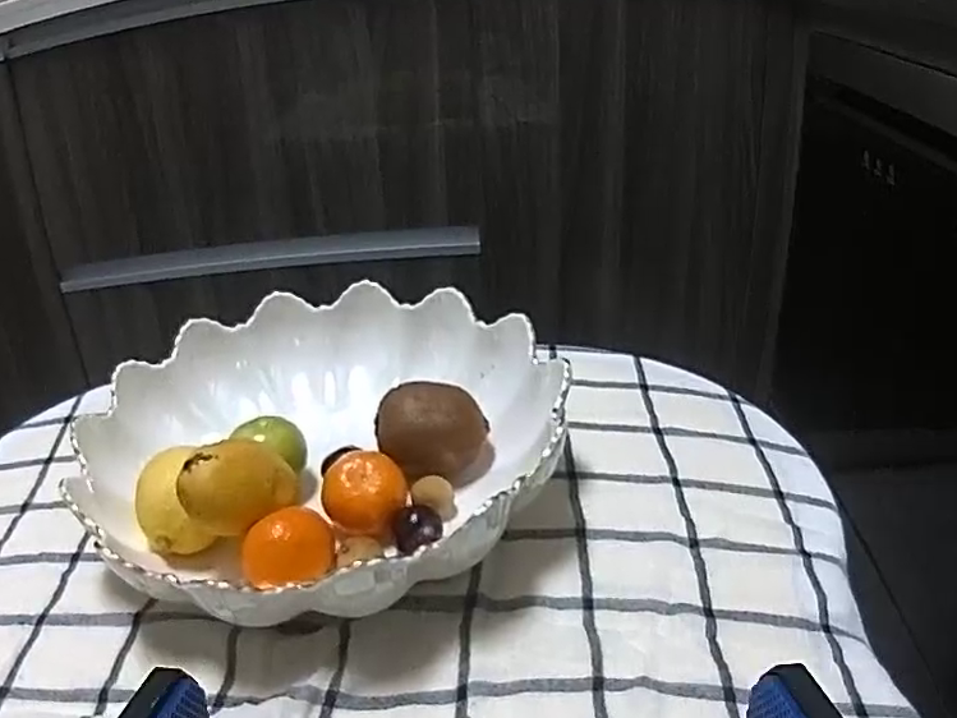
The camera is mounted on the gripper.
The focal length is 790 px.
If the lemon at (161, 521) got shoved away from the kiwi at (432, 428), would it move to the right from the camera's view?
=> no
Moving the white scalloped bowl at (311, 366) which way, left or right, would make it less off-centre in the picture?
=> right
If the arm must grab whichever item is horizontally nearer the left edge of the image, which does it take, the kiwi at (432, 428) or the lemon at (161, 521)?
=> the lemon
